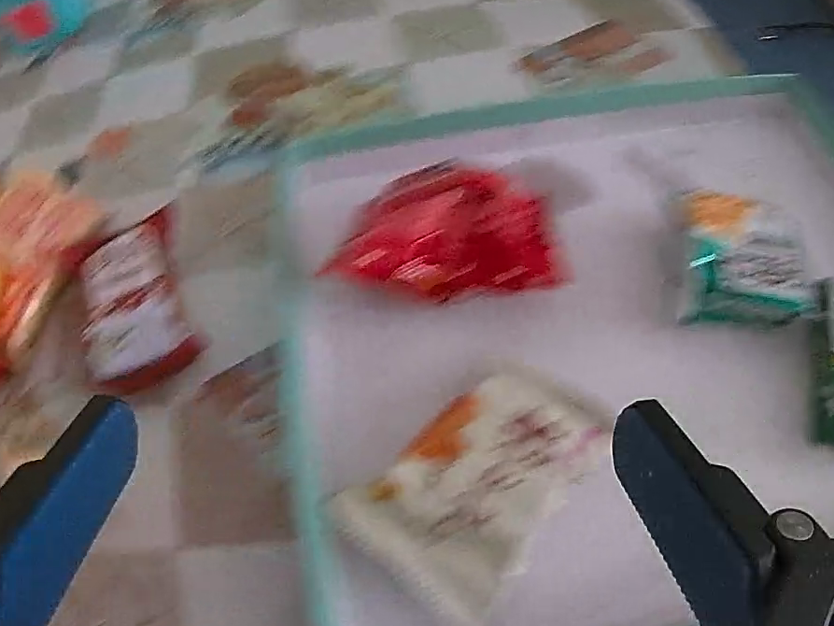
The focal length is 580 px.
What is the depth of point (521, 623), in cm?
15.8
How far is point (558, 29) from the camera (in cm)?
34.5
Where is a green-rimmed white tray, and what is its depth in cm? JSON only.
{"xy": [547, 111], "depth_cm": 26.9}
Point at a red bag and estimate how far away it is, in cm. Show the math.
Location: (454, 237)
Edge pixels: (338, 247), (550, 218)
Span in the image = sqrt((550 - 338)**2 + (247 - 218)**2) = 214 px
Real span ~ 8.3 cm
Depth = focal length * real span / span in the image = 580 * 8.3 / 214 = 22.5 cm
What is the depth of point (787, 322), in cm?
19.9
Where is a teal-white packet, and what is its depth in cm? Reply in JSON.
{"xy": [739, 261], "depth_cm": 19.8}
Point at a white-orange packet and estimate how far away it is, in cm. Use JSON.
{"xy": [463, 499], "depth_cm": 17.0}
